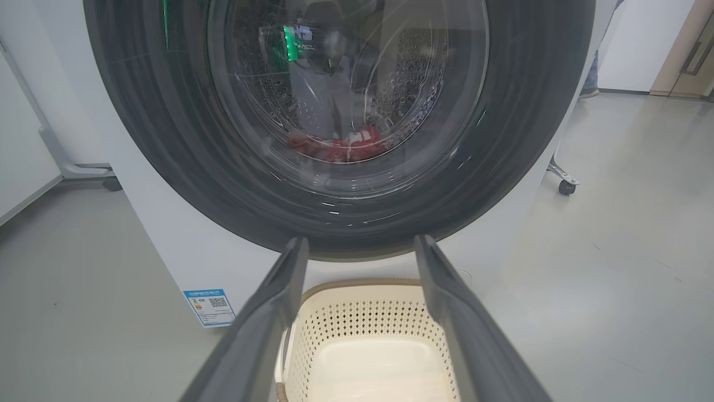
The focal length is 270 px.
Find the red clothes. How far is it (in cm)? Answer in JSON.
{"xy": [348, 148], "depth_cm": 41.6}
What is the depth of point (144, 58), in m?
0.23
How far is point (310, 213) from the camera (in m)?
0.34
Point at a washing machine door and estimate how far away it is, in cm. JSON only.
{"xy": [167, 139], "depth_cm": 26.0}
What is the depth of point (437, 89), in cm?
34.1
